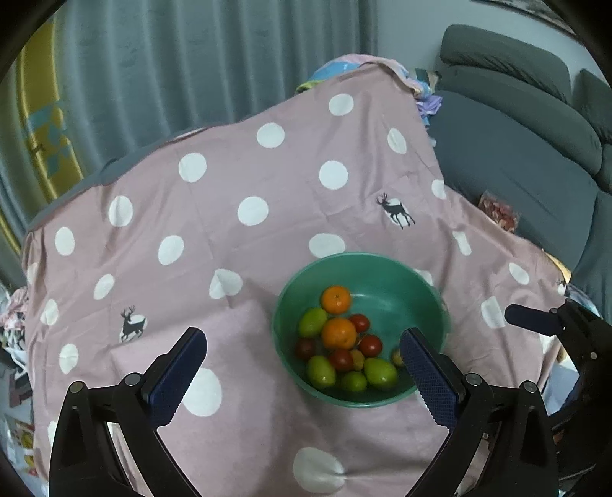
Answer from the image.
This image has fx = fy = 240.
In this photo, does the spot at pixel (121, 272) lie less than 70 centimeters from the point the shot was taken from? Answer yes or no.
yes
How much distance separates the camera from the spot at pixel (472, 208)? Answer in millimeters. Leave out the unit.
488
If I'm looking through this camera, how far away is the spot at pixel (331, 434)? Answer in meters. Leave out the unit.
0.21
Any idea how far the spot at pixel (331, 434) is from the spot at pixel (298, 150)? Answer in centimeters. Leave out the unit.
54
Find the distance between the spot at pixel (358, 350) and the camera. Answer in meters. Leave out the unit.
0.29
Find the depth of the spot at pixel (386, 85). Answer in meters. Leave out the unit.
0.45
